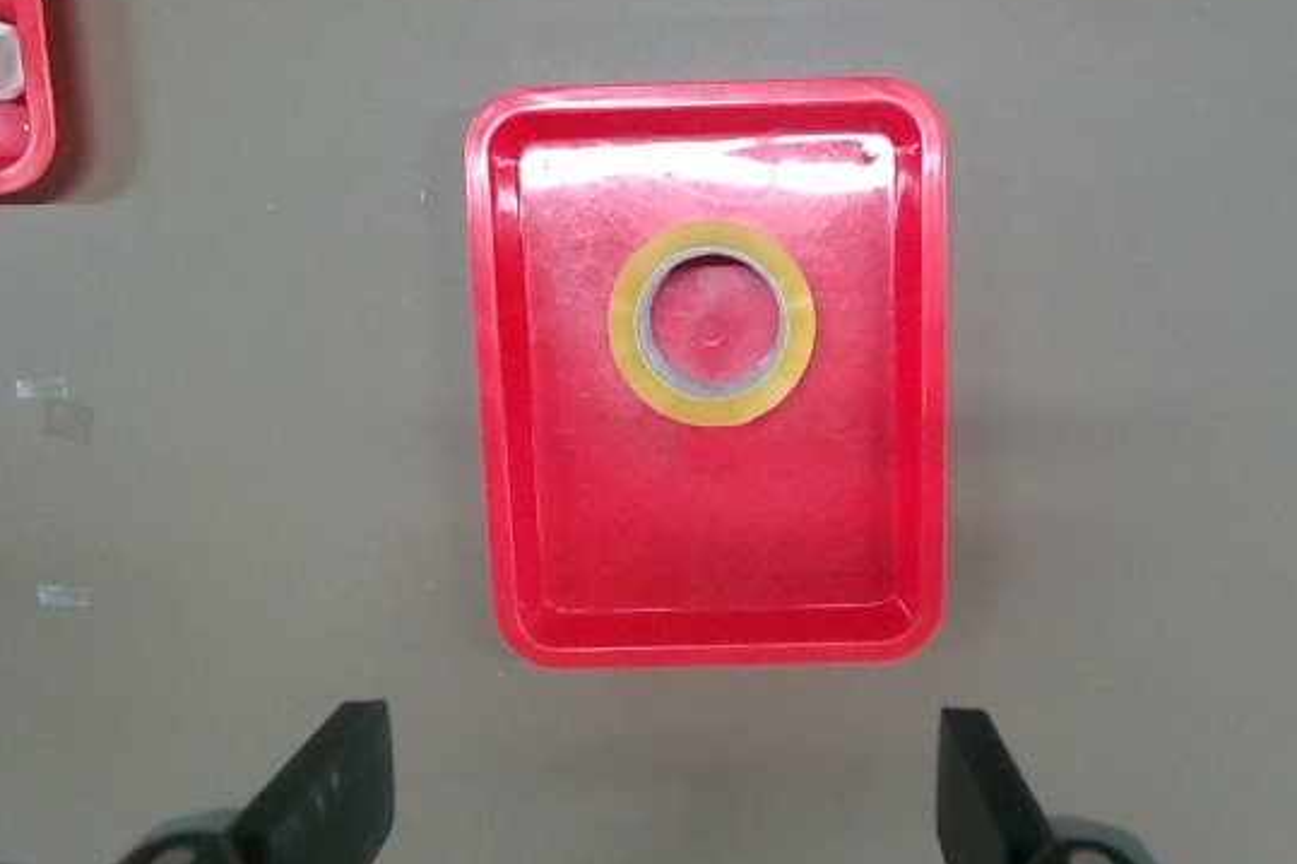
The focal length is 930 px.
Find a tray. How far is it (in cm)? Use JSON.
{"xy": [682, 533], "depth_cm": 57.1}
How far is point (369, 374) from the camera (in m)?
0.561
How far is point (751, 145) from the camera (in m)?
0.539
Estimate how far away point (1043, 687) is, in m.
0.580
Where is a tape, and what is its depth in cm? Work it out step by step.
Location: (790, 350)
Opposite edges: (609, 324), (814, 324)
Size in pixels = 814 − 609 = 205 px
Real size ≈ 11.1 cm
Depth = focal length × real size / size in pixels = 930 × 11.1 / 205 = 50.4 cm
